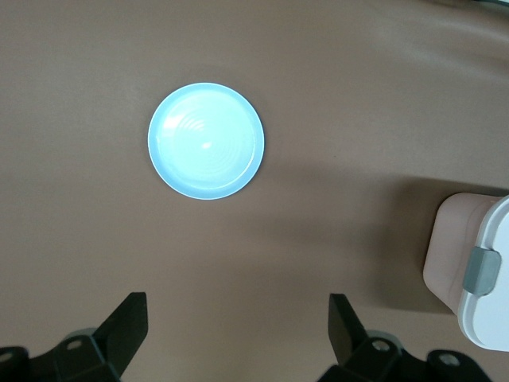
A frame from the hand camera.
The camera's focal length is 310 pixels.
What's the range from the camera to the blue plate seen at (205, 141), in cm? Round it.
The picture puts the blue plate seen at (205, 141) at a depth of 51 cm.
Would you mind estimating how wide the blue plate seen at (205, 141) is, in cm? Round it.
The physical width of the blue plate seen at (205, 141) comes out to 19 cm.
